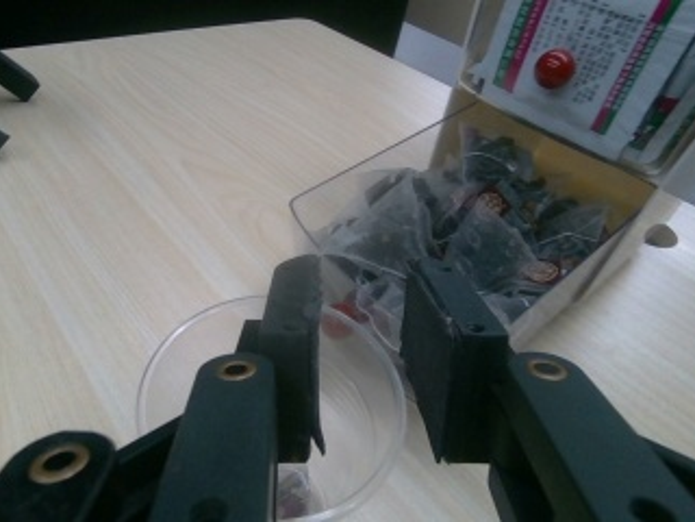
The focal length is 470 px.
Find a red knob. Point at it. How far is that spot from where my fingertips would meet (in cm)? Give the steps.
Where the fingertips would meet: pixel (355, 288), depth ≈ 11.2 cm
Red knob: pixel (554, 70), depth ≈ 21.3 cm
Ahead = object depth − fingertip depth = 21.3 − 11.2 = 10.1 cm
Right of the fingertips ≈ 9.8 cm
Down from the fingertips ≈ -9.3 cm
Distance = √(ahead² + right² + down²) = √(10.1² + 9.8² + (-9.3)²) = 16.9 cm
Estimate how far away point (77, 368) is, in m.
0.23
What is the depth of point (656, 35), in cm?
19.2
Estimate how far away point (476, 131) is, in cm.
28.7
